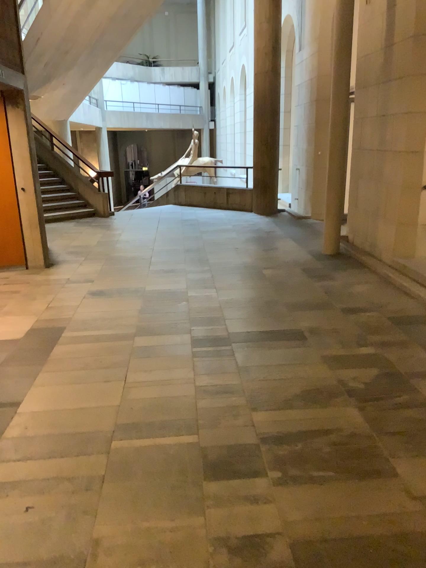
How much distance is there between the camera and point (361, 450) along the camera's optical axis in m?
2.35

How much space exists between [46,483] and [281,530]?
42.2 inches

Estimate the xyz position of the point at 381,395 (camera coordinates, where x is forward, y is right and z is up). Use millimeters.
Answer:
(2838, 1019, -704)

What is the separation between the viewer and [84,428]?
8.46ft

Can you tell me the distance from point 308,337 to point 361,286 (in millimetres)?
1411

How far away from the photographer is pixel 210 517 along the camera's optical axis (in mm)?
1935

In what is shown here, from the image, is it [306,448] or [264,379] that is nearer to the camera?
[306,448]

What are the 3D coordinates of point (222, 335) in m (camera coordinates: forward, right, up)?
(3.80, 0.08, -0.46)

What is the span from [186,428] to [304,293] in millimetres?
2485

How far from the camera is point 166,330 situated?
3910 mm

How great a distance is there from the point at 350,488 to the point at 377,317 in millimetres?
2217

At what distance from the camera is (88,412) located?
8.96ft

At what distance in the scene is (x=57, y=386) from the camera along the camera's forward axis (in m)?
3.05

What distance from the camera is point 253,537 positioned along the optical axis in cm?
184

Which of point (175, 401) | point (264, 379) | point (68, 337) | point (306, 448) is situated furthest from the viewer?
point (68, 337)

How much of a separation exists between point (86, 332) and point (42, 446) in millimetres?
1528

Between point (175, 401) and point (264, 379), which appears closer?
point (175, 401)

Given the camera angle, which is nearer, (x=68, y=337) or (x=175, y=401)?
(x=175, y=401)

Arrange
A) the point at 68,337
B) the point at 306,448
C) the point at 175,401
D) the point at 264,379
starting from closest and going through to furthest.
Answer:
the point at 306,448
the point at 175,401
the point at 264,379
the point at 68,337

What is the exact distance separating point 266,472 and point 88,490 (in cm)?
81

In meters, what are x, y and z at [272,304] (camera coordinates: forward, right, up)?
(4.45, 0.57, -0.25)

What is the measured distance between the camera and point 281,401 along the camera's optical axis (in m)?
2.80

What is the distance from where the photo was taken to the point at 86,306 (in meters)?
4.51
